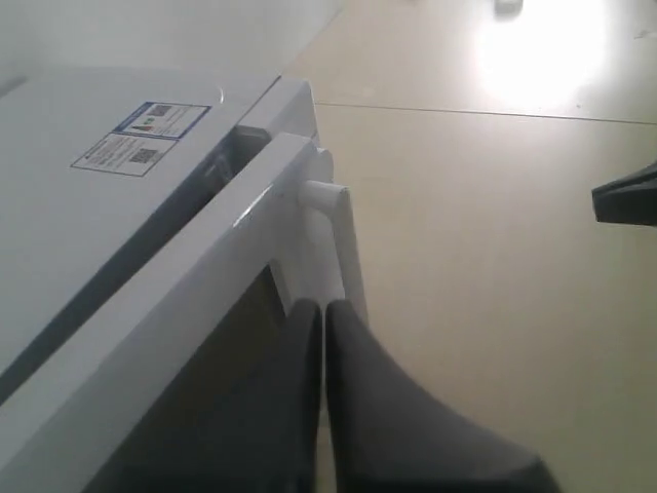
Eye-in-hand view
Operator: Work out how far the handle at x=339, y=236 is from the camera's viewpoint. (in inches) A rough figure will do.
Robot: approximately 14 in
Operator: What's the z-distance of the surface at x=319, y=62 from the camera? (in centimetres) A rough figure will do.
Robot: approximately 100 cm
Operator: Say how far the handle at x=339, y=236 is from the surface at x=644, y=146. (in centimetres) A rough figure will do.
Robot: approximately 51 cm
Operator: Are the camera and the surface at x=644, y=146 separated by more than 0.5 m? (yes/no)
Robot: yes
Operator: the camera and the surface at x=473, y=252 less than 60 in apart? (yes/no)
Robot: yes
